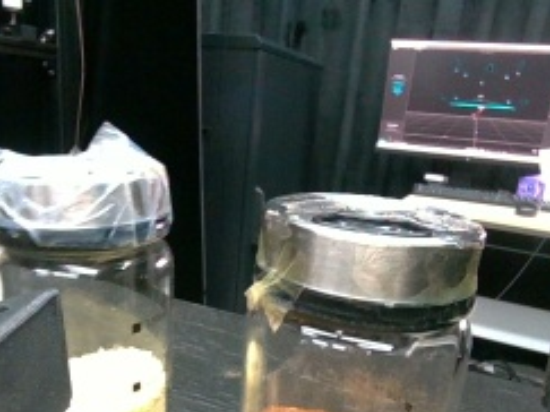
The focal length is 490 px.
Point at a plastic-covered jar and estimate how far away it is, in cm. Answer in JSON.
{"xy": [361, 293], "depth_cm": 10.2}
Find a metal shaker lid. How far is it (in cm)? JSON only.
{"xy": [372, 250], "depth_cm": 9.9}
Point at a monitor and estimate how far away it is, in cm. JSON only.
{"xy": [485, 100], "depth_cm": 151.6}
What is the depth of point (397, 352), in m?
0.105
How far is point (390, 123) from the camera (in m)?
1.632
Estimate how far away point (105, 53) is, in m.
1.330
